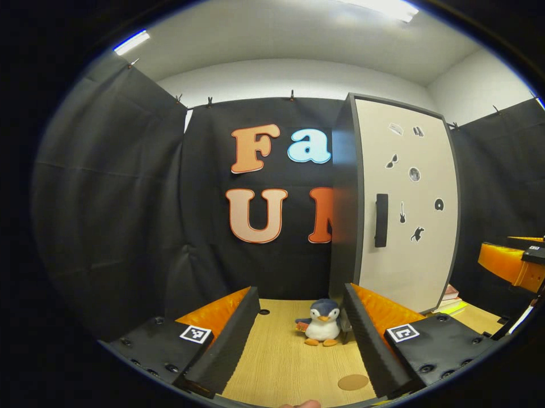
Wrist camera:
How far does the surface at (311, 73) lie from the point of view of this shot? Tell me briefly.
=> 39.0in.
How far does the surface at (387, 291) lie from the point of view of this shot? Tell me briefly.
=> 15.2in.
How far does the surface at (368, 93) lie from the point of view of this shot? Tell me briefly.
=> 36.9in.
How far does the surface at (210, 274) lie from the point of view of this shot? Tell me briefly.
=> 36.8in.
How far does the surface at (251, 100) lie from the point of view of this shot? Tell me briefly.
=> 38.4in.
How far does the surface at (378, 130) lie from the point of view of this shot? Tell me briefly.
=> 15.9in.
